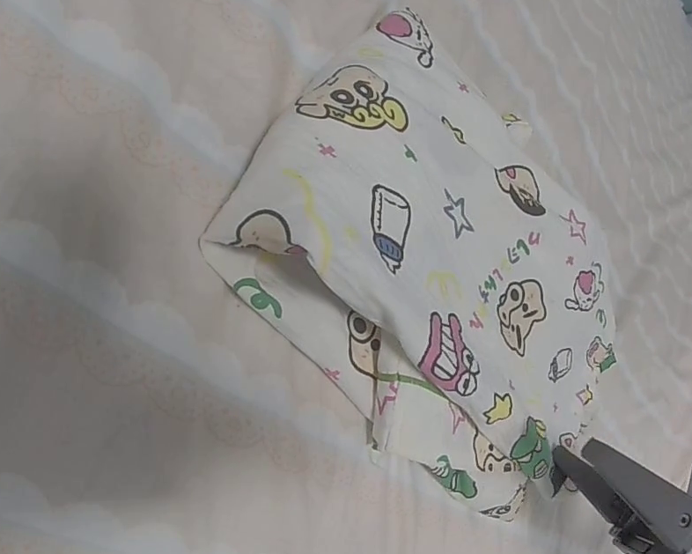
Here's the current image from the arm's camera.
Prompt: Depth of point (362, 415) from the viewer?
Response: 9.0 inches

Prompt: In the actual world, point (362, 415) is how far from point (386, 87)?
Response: 6.2 inches

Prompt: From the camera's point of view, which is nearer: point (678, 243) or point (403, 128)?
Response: point (403, 128)

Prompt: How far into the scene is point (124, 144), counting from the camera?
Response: 7.0 inches

